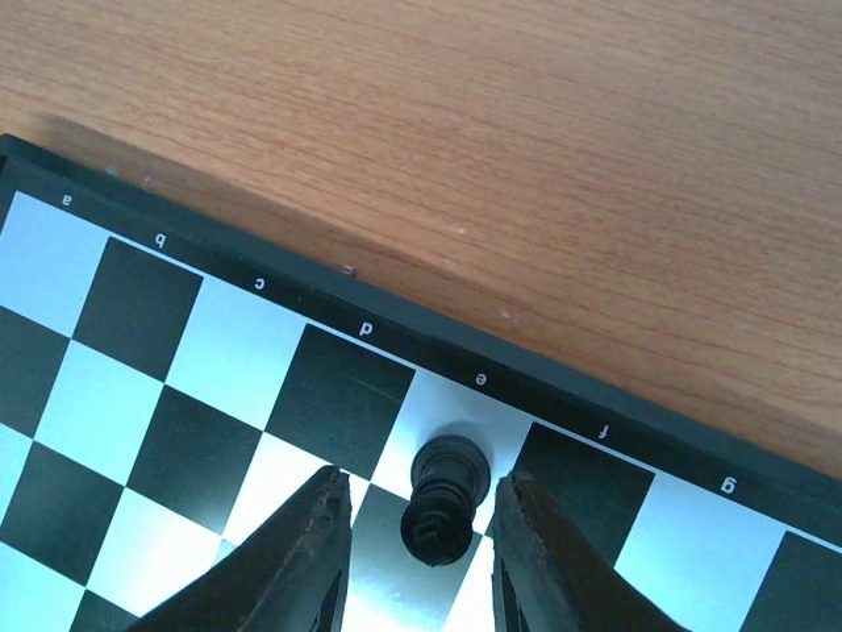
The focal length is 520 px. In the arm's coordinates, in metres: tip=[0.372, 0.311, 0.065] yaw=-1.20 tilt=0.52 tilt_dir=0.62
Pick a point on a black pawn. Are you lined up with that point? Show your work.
Black pawn: pixel (451, 473)
Where the gripper would land: (428, 488)
Gap right in the image: about 0.002 m
Gap up in the image: about -0.002 m
Image right, in the arm's axes = (cos(yaw), sin(yaw)) = (cos(-1.20), sin(-1.20)) = (0.362, -0.932)
Image up, in the arm's axes = (-sin(yaw), cos(yaw)) = (0.932, 0.362)
Move = gap right * image right + gap up * image up = 0.002 * (0.362, -0.932) + (-0.002) * (0.932, 0.362) = (-0.001, -0.003) m
Target = tip + move = (0.372, 0.311) + (-0.001, -0.003) = (0.371, 0.308) m
Distance to move = sqrt((-0.001)^2 + (-0.003)^2) = 0.003 m
Lined up (within 0.02 m)? 0.003 < 0.02, so yes
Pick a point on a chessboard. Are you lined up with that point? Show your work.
Chessboard: pixel (174, 400)
Where the gripper would land: (428, 488)
Gap right in the image: about -0.075 m
Gap up in the image: about 0.010 m
Image right, in the arm's axes = (cos(yaw), sin(yaw)) = (cos(-1.20), sin(-1.20)) = (0.362, -0.932)
Image up, in the arm's axes = (-sin(yaw), cos(yaw)) = (0.932, 0.362)
Move = gap right * image right + gap up * image up = -0.075 * (0.362, -0.932) + 0.010 * (0.932, 0.362) = (-0.018, 0.074) m
Target = tip + move = (0.372, 0.311) + (-0.018, 0.074) = (0.354, 0.385) m
Distance to move = sqrt((-0.018)^2 + 0.074^2) = 0.076 m
Lined up (within 0.02 m)? 0.076 >= 0.02, so no
